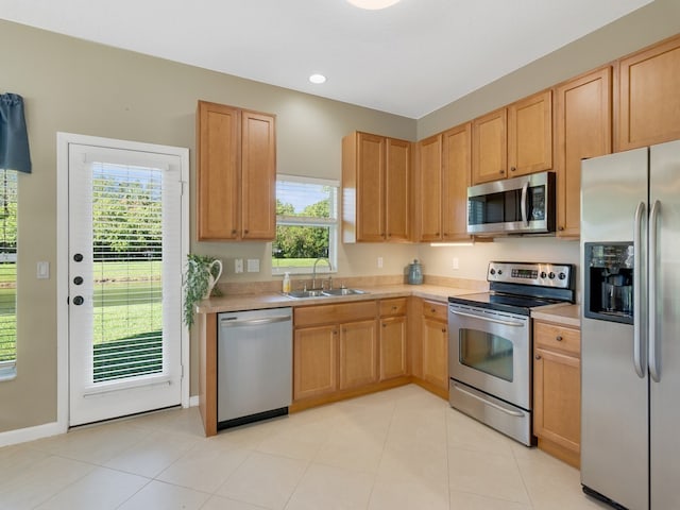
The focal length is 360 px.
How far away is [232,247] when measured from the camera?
3.23 meters

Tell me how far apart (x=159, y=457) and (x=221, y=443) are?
39cm

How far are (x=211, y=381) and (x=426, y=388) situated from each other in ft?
6.64

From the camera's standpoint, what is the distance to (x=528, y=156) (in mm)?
2805

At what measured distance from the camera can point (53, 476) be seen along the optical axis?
2.12m

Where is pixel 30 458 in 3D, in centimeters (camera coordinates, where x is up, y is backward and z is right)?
(-131, -230, -200)

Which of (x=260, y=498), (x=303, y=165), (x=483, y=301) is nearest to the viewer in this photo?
(x=260, y=498)

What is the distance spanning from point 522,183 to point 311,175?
1.93 meters

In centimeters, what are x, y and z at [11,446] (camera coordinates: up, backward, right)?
(-131, -243, -224)

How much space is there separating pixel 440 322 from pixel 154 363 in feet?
8.13

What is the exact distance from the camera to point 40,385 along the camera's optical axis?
2566mm

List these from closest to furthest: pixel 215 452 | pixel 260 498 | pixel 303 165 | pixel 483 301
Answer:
pixel 260 498 < pixel 215 452 < pixel 483 301 < pixel 303 165

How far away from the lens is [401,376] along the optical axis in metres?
3.55

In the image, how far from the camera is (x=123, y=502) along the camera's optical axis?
75.5 inches

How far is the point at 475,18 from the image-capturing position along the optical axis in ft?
7.91

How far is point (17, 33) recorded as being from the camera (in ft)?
8.17

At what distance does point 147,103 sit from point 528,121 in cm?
305

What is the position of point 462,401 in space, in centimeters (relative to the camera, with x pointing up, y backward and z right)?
(-121, -295, 102)

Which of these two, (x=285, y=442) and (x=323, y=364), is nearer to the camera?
(x=285, y=442)

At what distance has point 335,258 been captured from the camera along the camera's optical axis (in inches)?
150

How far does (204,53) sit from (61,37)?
987 millimetres

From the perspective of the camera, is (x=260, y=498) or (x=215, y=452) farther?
(x=215, y=452)
